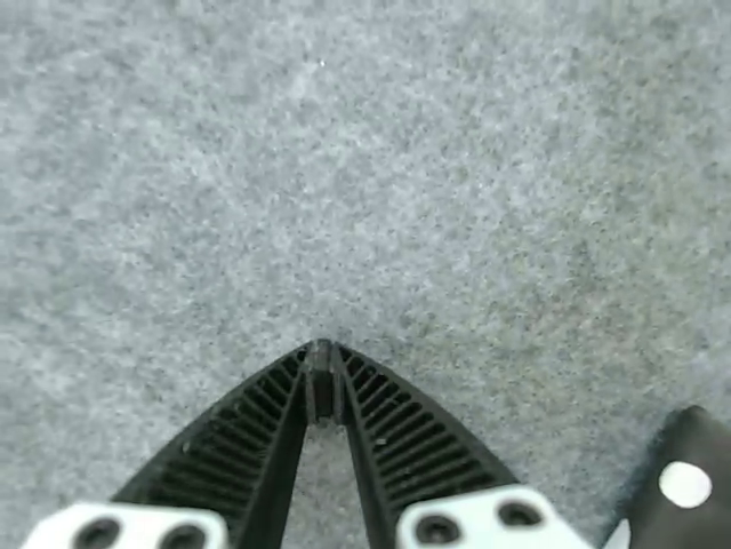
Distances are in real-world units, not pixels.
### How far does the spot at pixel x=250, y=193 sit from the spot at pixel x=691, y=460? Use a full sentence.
From the spot at pixel x=691, y=460 to the spot at pixel x=250, y=193 it is 12.0 centimeters.

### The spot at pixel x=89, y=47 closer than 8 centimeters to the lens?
No

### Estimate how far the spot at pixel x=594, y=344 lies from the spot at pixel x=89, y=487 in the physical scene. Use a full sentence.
distance from the spot at pixel x=89, y=487 to the spot at pixel x=594, y=344 is roughly 12.9 centimeters

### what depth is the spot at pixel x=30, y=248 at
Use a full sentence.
The photo places the spot at pixel x=30, y=248 at a depth of 12.0 centimeters.

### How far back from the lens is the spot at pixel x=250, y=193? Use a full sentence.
The z-distance from the camera to the spot at pixel x=250, y=193 is 12.0 centimeters.

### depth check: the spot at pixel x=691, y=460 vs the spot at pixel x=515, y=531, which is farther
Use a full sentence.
Of the pair the spot at pixel x=691, y=460 and the spot at pixel x=515, y=531, the one farther out is the spot at pixel x=691, y=460.

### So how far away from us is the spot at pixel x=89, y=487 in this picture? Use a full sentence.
In camera coordinates, the spot at pixel x=89, y=487 has a depth of 12.8 centimeters.

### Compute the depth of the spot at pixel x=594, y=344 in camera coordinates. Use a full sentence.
The distance from the camera to the spot at pixel x=594, y=344 is 12.8 centimeters.

